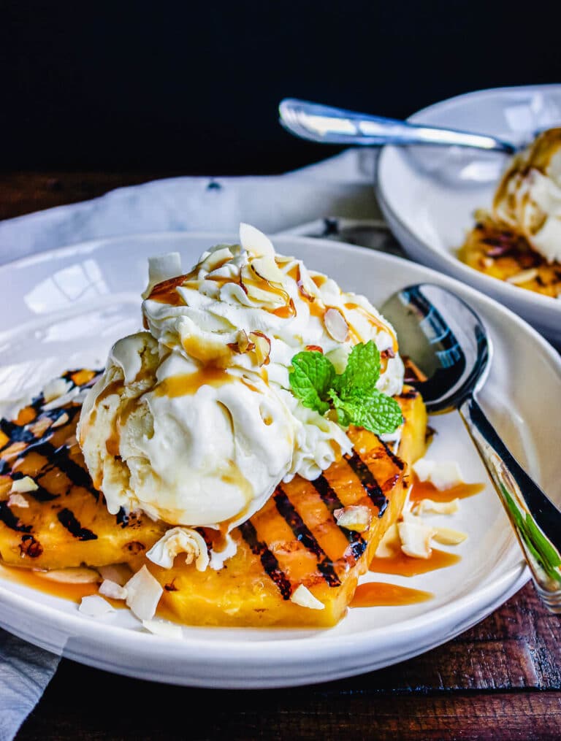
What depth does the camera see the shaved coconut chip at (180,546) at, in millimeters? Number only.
331
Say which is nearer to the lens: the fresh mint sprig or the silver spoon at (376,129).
fresh mint sprig
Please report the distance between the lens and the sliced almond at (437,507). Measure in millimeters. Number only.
369
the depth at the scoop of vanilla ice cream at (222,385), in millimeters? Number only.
327
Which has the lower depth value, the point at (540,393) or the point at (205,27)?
point at (540,393)
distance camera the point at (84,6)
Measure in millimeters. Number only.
599
